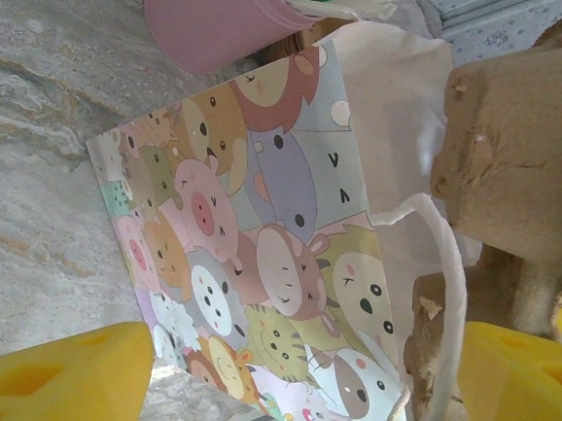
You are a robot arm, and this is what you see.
Input: Give the sideways direction in the photo in which the pink holder located at (205, 15) must be moved to align with the gripper.
Output: right
Input: Is the pink holder located at (205, 15) at a larger or smaller distance from the camera than the open cartoon-print paper bag located at (263, 248)? Say farther or closer.
Output: farther
Input: Is the open cartoon-print paper bag located at (263, 248) left of the robot's gripper in this frame?
Output: yes
Input: To move toward the pink holder located at (205, 15), should the gripper go up or down in the image?
Output: up
Input: Direction in the image for moving the pink holder located at (205, 15) to the open cartoon-print paper bag located at (263, 248)? Answer up or down.
Output: down
